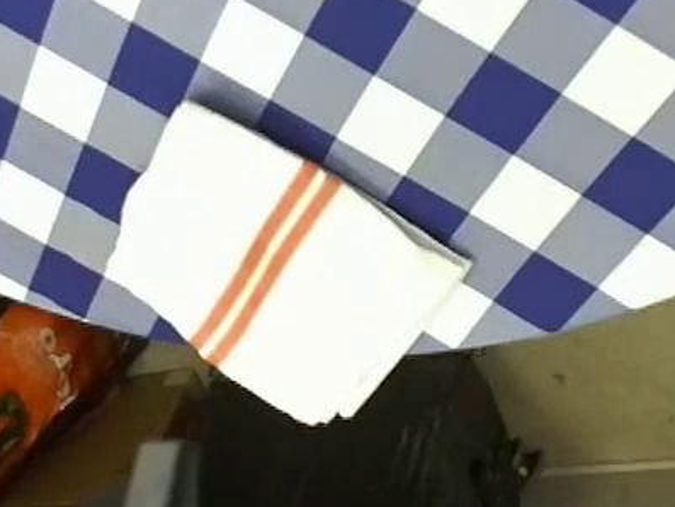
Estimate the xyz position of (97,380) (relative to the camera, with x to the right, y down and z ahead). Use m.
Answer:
(-0.357, 0.189, 1.832)

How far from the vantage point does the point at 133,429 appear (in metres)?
1.804

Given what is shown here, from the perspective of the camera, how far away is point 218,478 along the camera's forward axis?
1.569 m

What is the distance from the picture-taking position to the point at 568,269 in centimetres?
66.8

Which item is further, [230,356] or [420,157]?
[230,356]

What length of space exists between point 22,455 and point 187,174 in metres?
1.152

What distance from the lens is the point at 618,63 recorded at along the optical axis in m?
0.593

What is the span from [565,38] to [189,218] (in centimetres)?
22.6

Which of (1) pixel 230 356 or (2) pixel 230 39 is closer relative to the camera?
(2) pixel 230 39

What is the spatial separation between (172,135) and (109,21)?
6.6 centimetres

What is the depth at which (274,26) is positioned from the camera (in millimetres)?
627

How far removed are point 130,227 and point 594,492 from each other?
3.880 ft

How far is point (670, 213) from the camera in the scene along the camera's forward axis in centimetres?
63.2

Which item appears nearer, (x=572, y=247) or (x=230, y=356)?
(x=572, y=247)

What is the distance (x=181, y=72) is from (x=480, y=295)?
20.3cm

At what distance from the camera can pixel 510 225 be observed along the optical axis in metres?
0.661

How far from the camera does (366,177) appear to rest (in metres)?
0.667

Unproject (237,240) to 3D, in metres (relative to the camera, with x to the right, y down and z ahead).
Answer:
(-0.056, -0.007, 0.689)

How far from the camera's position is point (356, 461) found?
150.6cm

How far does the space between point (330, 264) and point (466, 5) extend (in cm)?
16.2

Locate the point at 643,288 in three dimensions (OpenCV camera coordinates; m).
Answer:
(0.161, 0.019, 0.663)
